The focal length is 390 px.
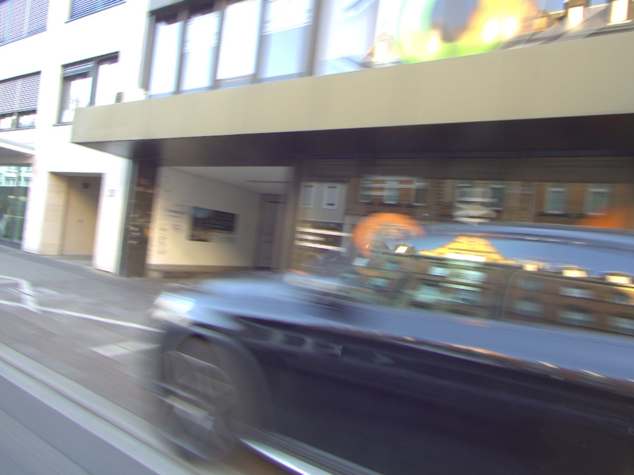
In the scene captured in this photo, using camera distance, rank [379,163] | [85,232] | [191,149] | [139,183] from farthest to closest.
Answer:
[85,232]
[191,149]
[139,183]
[379,163]

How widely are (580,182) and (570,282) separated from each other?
5176 mm

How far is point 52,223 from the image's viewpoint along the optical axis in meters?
12.7

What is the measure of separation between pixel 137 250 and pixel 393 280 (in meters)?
8.70

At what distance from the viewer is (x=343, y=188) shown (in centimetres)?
883

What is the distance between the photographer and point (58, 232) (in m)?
12.9

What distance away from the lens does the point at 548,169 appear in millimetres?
5612

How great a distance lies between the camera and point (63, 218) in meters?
13.1

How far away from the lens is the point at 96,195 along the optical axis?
1412 centimetres

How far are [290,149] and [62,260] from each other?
977 cm

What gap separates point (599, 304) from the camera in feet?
4.94

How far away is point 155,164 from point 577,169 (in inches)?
370

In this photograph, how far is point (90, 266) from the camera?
11801mm

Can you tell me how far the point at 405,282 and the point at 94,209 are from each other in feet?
45.3

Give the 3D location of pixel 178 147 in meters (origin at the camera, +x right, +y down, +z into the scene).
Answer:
(-3.94, -2.44, 11.14)

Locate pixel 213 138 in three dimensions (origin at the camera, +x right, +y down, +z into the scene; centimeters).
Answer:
(-173, -159, 660)

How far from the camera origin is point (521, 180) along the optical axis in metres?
5.47

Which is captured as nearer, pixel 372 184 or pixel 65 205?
pixel 372 184

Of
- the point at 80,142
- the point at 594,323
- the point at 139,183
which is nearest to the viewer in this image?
the point at 594,323

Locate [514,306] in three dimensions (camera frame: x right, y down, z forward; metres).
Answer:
(0.88, 0.30, 1.73)

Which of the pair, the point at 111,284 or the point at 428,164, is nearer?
the point at 428,164

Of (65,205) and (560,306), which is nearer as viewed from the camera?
(560,306)

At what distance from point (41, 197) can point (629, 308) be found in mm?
15021
